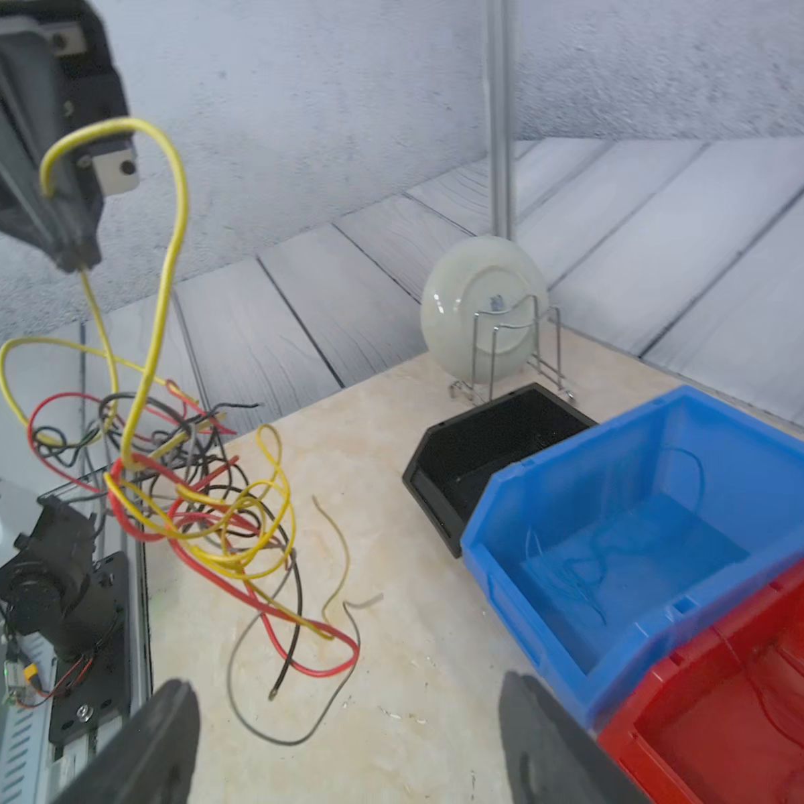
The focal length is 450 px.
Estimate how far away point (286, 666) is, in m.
0.405
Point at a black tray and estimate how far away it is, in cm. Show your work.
Pixel: (478, 442)
Edges: (424, 511), (549, 390)
Size in pixels = √((549 - 424)² + (511 - 390)²) = 174 px
Physical size ≈ 18.1 cm
Distance = focal length × physical size / size in pixels = 450 × 18.1 / 174 = 46.8 cm
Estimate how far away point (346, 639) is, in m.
0.412
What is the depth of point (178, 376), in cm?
68.4
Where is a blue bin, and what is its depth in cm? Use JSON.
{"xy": [625, 534], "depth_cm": 42.1}
